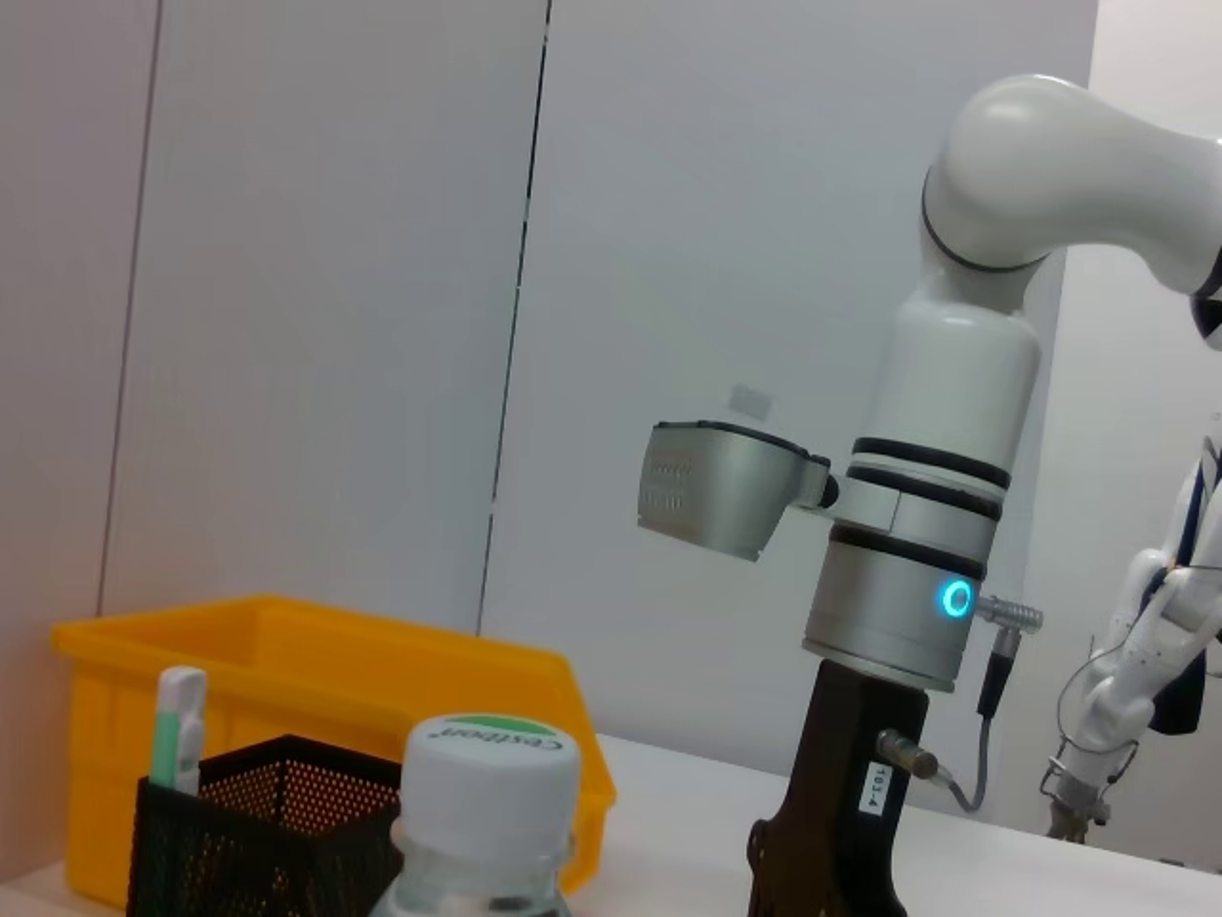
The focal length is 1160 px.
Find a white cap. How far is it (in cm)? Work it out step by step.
Location: (487, 767)
Opposite edges: (404, 775), (576, 801)
Span in pixels = √((576 − 404)² + (801 − 775)²) = 174 px
Actual span ≈ 3.1 cm
Depth = focal length × actual span / span in pixels = 1160 × 3.1 / 174 = 20.7 cm
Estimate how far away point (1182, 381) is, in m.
2.32
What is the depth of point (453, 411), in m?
0.85
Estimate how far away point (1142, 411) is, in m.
2.35
